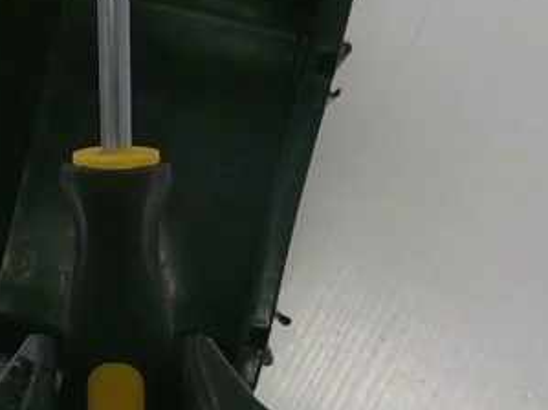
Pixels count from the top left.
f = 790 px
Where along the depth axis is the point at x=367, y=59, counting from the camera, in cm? around 33.5 centimetres
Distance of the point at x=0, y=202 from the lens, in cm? around 29.6 centimetres
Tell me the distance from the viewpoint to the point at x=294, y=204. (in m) around 0.254 metres
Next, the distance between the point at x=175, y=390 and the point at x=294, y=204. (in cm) around 12.8 centimetres
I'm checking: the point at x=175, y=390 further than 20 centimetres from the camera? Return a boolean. false
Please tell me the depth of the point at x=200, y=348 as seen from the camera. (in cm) around 13.2 centimetres
